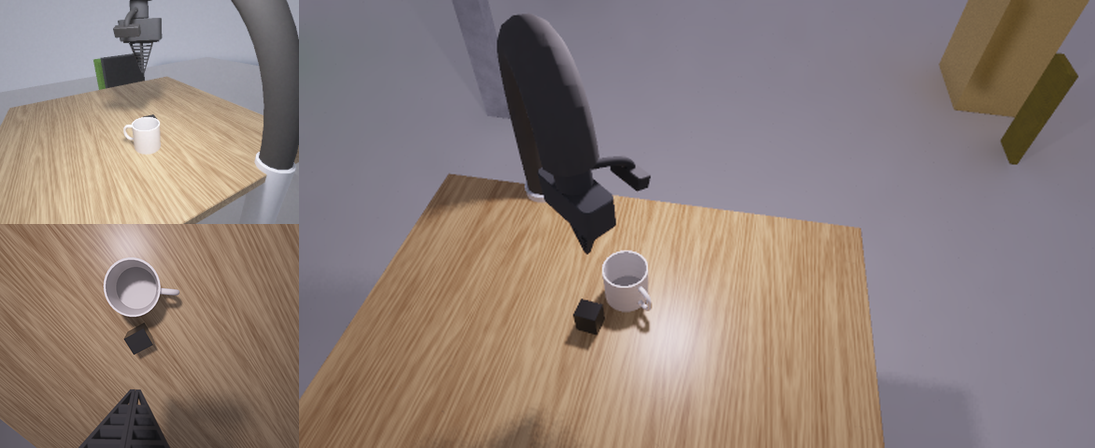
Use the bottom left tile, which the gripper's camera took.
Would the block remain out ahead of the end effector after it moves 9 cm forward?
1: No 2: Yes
2

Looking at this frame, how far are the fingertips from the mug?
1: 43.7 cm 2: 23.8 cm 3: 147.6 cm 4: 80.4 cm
2

